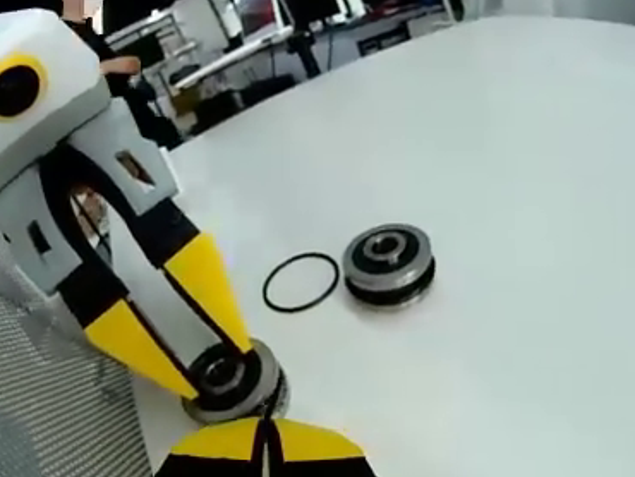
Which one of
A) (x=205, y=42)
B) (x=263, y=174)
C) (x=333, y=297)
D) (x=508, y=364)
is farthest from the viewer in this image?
(x=205, y=42)

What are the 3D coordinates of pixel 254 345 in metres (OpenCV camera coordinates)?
(-0.025, 0.043, 0.141)

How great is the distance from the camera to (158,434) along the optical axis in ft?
0.449

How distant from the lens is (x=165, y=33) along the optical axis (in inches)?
124.47

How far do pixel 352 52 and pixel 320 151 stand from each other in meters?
1.602

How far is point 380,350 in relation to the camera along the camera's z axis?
14.2cm

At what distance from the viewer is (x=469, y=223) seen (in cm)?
18.3

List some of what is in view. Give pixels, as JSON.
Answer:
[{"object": "loose black rubber ring", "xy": [299, 280]}]

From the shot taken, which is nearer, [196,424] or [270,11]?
[196,424]

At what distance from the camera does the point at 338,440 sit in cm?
8.9

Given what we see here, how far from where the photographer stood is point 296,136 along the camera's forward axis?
0.390m

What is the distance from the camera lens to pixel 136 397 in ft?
0.520

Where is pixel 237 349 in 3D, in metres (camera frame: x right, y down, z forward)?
(-0.031, 0.045, 0.139)

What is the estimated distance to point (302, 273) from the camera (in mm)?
197

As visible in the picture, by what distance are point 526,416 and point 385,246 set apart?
9.6 centimetres

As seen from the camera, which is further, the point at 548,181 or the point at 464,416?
the point at 548,181

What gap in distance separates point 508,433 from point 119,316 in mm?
146

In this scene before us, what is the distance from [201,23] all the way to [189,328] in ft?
13.616
